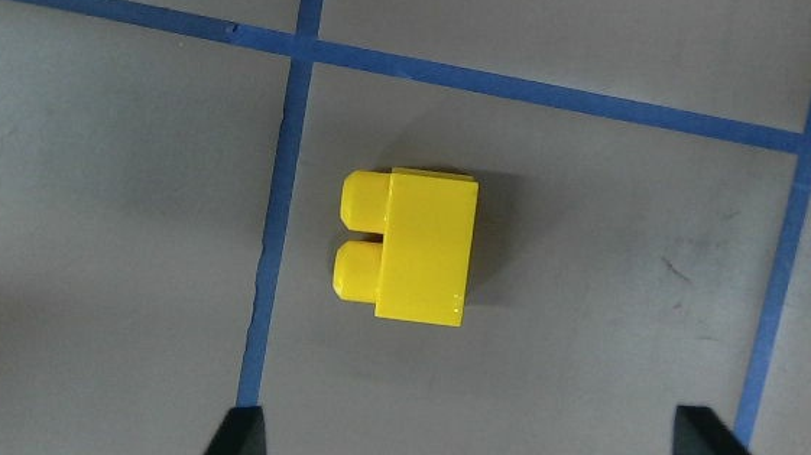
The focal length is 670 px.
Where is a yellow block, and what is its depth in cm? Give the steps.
Position in the image: (412, 272)
Opposite edges: (395, 318), (412, 170)
Size in the image = √((412 − 395)² + (318 − 170)²) = 149 px
Real size ≈ 6.3 cm
Depth = focal length × real size / size in the image = 670 × 6.3 / 149 = 28.3 cm
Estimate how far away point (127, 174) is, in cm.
30.5
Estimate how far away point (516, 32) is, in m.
0.303
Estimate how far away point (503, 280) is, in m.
0.315
